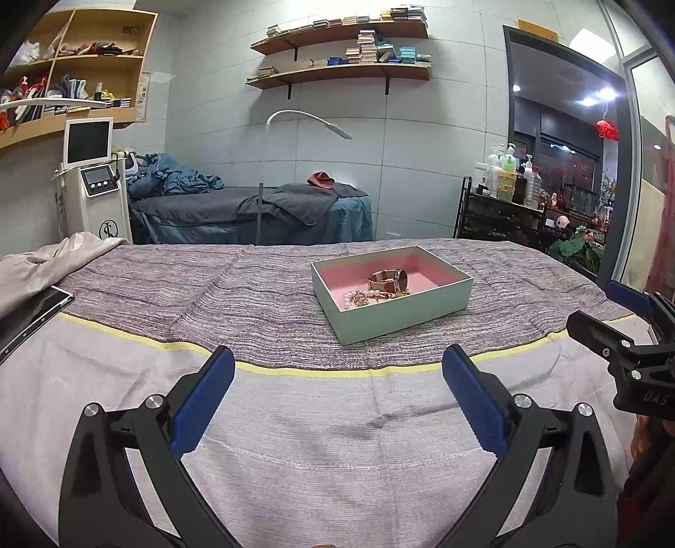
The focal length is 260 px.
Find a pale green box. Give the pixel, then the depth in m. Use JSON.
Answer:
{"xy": [405, 315], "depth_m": 0.310}

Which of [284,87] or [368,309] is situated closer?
[368,309]

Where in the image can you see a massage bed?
(253,211)

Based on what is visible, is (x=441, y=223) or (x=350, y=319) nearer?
(x=350, y=319)

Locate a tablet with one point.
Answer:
(30, 314)

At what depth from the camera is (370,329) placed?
0.300m

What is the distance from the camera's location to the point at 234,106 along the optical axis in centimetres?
166.9

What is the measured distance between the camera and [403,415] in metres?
0.195

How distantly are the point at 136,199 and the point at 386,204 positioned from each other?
1.765 meters

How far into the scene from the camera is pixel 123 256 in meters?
0.472

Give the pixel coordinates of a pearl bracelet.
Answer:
(359, 299)

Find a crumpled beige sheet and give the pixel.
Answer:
(47, 266)

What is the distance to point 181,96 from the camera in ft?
6.002

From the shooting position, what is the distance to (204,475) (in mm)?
126

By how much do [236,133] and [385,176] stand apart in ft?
4.070

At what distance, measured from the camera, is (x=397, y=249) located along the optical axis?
1.463 feet

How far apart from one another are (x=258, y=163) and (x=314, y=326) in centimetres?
177.8

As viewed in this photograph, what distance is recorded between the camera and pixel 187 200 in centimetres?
129.8

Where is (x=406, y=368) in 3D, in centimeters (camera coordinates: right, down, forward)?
(7.4, 10.2, 25.6)

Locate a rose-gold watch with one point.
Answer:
(390, 280)

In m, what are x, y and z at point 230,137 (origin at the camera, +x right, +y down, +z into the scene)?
(-0.865, -1.097, 1.777)

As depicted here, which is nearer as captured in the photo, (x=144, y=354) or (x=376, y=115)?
(x=144, y=354)

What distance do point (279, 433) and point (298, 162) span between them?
68.14 inches
